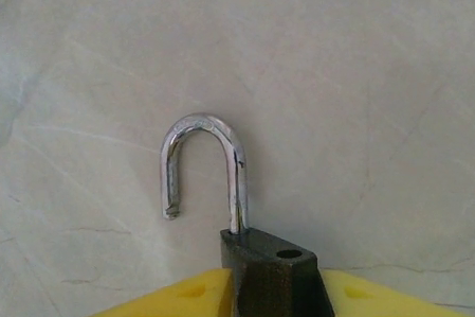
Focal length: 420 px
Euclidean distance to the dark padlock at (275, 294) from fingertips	1.1 centimetres
